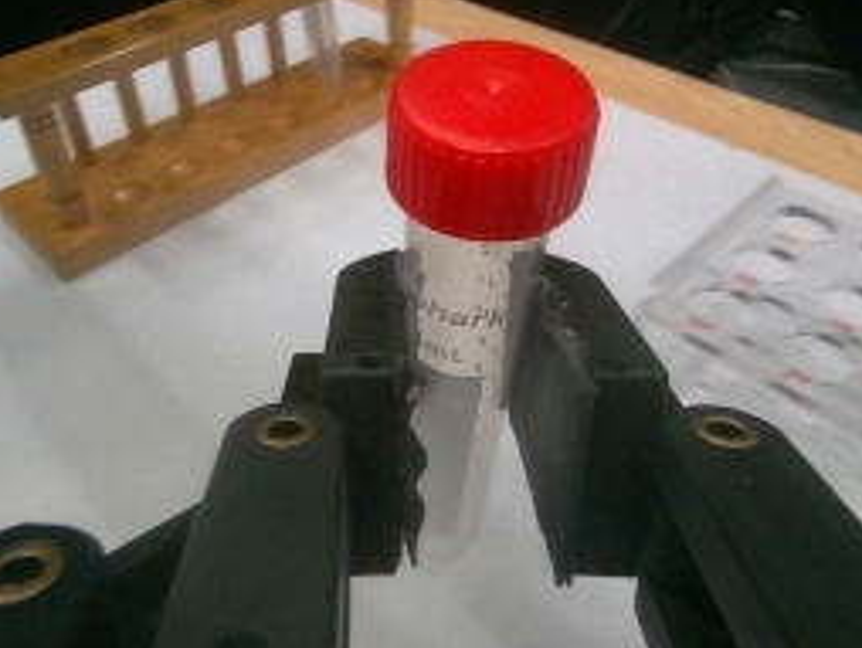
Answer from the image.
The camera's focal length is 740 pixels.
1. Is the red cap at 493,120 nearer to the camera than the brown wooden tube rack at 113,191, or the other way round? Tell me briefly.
The red cap.
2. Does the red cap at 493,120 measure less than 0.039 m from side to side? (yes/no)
yes
